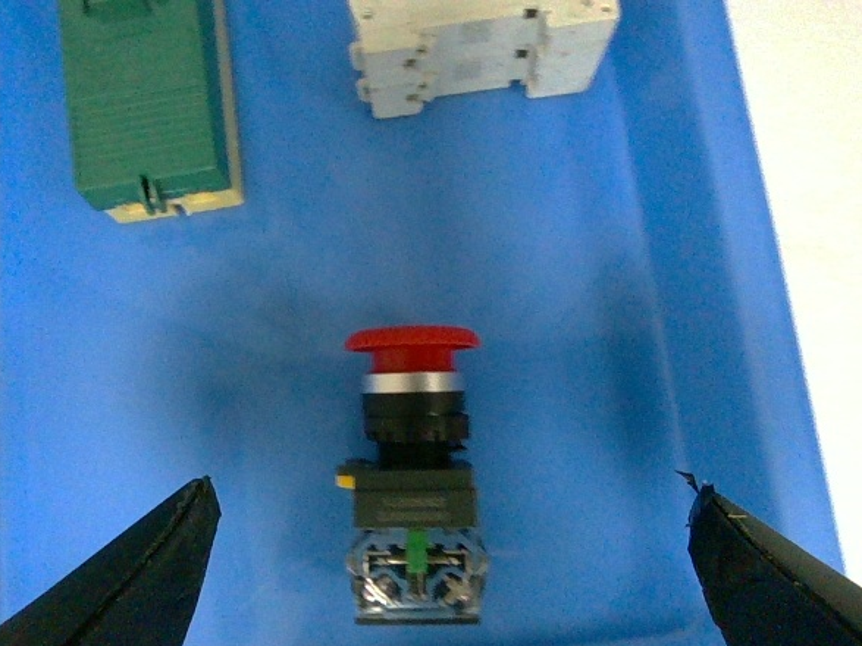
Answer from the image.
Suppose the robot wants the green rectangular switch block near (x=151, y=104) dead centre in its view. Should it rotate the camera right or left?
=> left
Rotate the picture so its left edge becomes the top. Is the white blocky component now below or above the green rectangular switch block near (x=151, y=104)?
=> below
